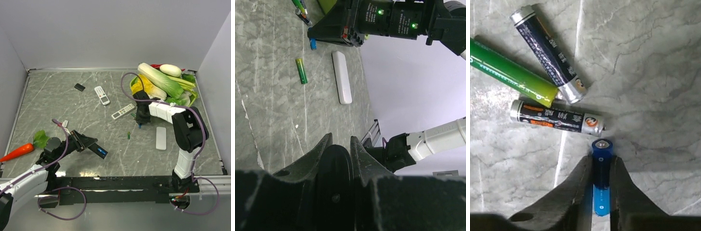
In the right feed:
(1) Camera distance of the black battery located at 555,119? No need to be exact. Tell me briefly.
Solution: Estimated at 0.13m.
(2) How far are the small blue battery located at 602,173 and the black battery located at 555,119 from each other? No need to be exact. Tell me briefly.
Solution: That's roughly 0.04m.
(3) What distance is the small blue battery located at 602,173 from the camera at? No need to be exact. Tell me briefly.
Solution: Close to 0.14m.
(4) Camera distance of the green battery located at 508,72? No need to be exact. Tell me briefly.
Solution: I'd say 0.12m.
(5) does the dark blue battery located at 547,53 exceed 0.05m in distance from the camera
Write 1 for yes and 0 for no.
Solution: 1
